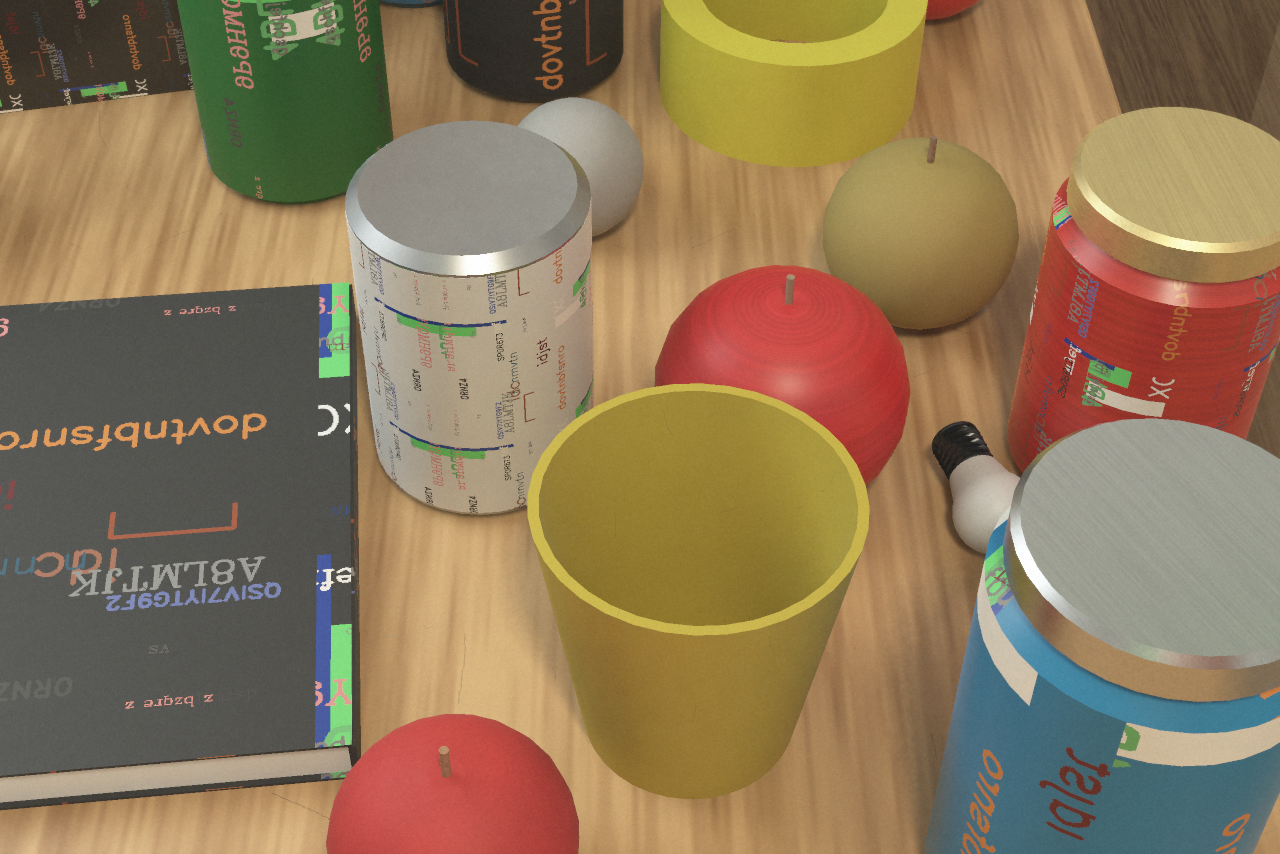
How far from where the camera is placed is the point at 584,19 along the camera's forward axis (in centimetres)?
75.1

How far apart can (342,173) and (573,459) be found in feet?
0.82

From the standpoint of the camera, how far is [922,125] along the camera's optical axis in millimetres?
769

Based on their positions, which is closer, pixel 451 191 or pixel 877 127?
pixel 451 191

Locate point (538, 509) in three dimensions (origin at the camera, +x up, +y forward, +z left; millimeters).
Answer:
(-22, 491, 27)

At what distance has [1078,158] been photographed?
0.56 metres

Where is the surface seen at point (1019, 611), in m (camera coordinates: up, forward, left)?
(-0.041, 0.418, -0.085)

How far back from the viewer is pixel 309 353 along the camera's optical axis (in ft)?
2.11

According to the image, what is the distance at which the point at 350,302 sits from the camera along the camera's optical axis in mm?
665

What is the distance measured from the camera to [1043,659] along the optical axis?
41.1 cm

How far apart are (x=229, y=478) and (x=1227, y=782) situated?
1.078ft

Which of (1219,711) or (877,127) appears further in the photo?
(877,127)

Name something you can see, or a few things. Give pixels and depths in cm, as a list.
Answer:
- cup (695, 552): 55.8 cm
- jar (1155, 280): 54.0 cm

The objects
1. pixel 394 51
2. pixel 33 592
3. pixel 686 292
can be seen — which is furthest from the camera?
pixel 394 51

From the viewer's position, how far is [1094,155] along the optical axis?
1.823 feet

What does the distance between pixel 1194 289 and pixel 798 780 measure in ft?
0.60

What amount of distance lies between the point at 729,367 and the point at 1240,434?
0.17 meters

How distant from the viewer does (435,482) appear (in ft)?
1.97
